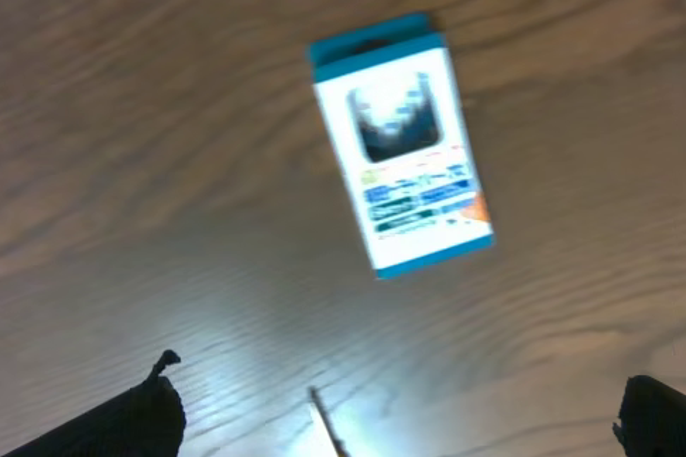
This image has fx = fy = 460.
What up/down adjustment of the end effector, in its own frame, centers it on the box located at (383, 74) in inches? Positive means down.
-2.0
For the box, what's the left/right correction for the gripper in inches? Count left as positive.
0.4
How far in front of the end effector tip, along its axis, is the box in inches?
8.3
